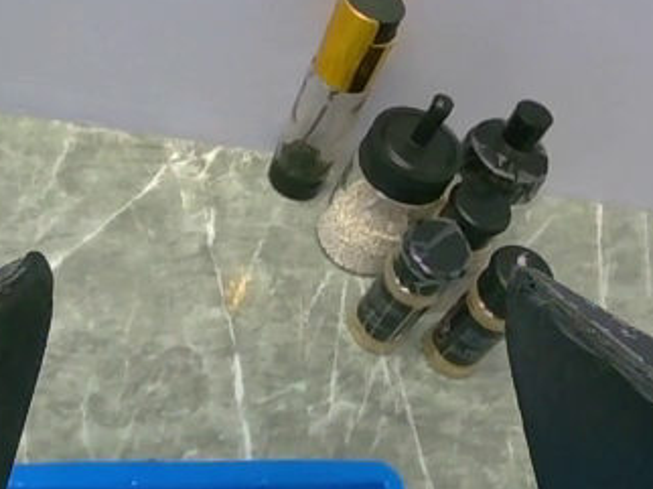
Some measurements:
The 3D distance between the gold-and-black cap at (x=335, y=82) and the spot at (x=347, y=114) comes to 3.3 centimeters.
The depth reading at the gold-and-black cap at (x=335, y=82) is 49.0 centimeters.
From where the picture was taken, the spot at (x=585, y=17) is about 51.0 centimeters away.
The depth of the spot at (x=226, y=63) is 52.2 centimeters.
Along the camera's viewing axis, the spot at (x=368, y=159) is 49.0 centimeters out.
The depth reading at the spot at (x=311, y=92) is 50.9 centimeters.
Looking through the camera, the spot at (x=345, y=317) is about 53.7 centimeters away.
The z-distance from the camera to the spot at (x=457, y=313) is 50.1 centimeters.
